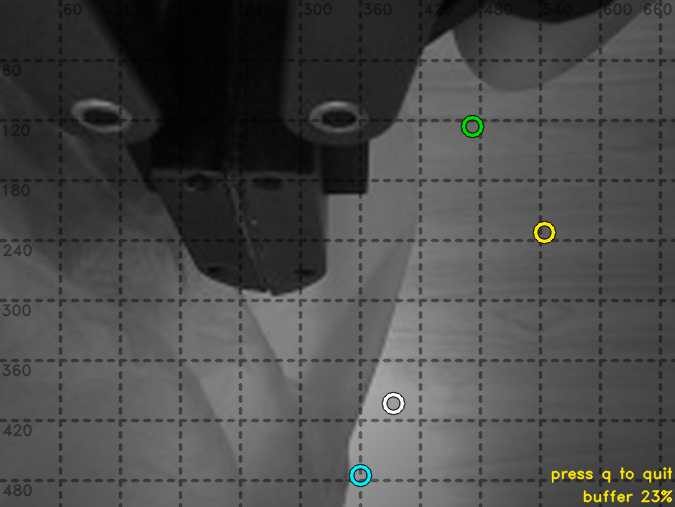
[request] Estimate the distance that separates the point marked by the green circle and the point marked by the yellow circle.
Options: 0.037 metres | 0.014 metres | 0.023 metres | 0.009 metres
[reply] 0.037 metres
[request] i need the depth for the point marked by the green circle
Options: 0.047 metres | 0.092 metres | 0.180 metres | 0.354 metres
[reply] 0.180 metres
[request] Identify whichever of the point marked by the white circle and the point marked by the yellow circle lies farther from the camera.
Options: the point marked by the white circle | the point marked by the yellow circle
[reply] the point marked by the white circle
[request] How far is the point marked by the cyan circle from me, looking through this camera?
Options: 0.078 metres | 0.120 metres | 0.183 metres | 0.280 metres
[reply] 0.280 metres
